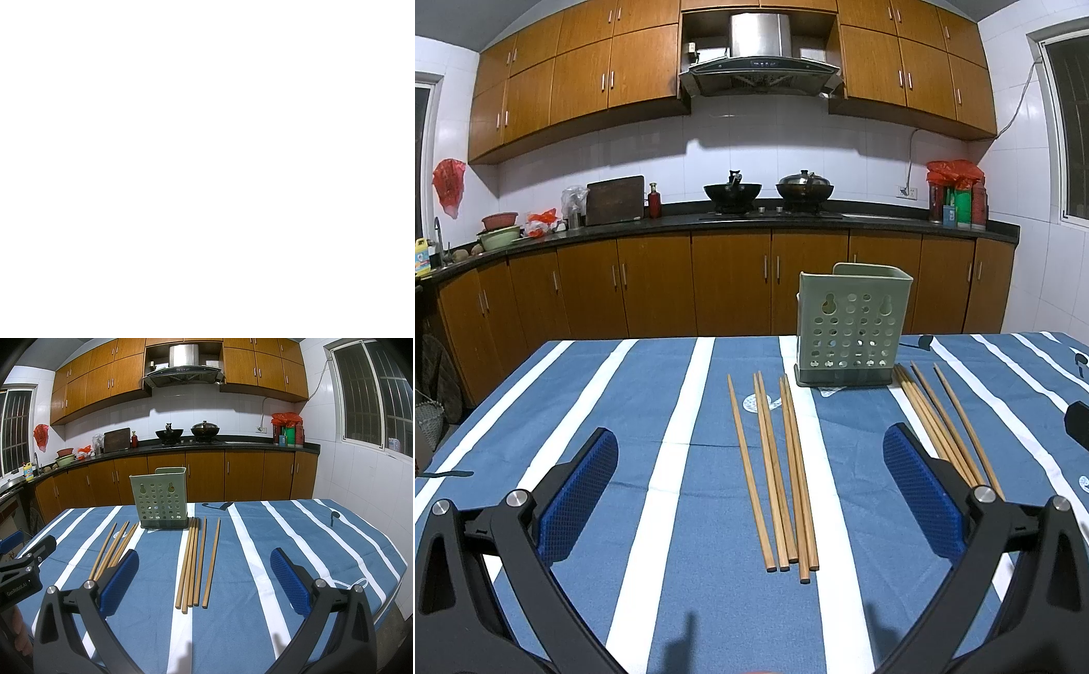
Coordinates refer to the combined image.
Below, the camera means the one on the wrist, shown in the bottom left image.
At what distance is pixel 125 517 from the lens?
1.486ft

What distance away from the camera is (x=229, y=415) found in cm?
180.6

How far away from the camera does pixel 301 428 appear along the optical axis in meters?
1.64

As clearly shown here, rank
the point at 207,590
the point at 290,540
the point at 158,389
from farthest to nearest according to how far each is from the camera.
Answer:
1. the point at 158,389
2. the point at 290,540
3. the point at 207,590

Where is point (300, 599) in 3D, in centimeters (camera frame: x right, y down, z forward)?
(5.1, 5.1, 6.4)

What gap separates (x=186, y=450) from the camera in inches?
56.38

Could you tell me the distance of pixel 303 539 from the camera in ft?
1.09

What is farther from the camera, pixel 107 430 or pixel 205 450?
pixel 107 430

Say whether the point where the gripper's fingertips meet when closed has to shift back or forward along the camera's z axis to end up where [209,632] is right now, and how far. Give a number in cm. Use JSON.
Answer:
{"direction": "forward", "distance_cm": 3.1}

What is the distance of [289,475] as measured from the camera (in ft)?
5.20

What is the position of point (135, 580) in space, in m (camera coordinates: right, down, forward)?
(-0.124, 0.131, 0.241)

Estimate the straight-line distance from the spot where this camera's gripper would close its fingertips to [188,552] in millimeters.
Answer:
193

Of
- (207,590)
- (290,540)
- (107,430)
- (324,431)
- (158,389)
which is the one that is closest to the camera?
(207,590)

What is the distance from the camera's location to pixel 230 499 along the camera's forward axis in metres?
1.68

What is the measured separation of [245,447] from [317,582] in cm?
155.9

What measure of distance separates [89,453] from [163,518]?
221.1 cm

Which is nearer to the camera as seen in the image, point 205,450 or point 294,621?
point 294,621

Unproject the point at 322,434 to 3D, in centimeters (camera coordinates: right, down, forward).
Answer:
(137.7, -85.2, 133.3)

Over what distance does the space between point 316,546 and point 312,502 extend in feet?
1.04

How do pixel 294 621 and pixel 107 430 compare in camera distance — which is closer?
pixel 294 621

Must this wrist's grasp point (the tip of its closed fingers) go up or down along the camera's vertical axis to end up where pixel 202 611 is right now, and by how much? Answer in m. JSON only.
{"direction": "down", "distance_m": 0.115}

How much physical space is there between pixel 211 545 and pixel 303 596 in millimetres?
281

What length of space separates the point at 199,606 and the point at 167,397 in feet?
7.15

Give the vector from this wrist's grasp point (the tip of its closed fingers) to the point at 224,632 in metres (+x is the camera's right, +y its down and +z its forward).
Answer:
(0.024, 0.129, 0.030)

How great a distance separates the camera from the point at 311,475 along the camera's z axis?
1.60 metres

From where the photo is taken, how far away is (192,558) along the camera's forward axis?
0.968 ft

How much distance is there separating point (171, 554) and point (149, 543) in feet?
0.22
